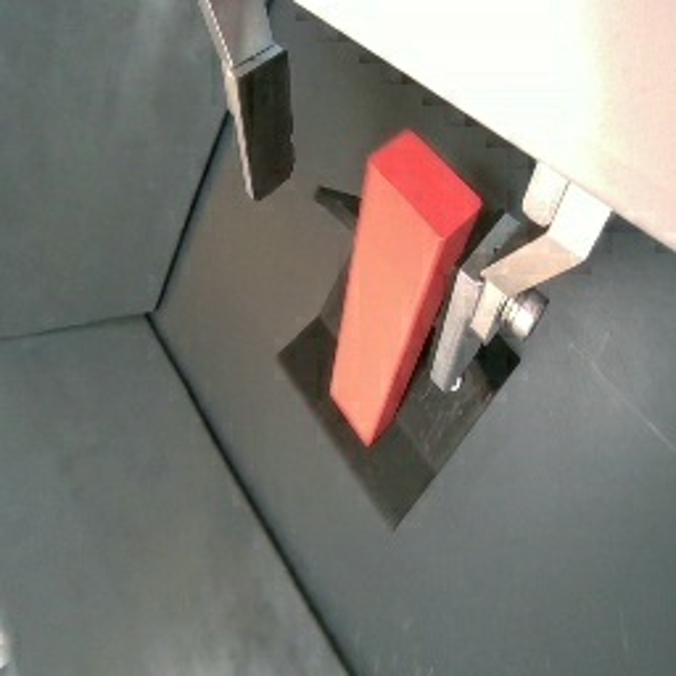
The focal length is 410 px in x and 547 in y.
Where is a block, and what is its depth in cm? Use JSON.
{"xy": [415, 215], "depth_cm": 15.3}
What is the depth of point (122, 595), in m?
0.34
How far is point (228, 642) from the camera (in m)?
0.33
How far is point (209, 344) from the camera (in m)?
0.39
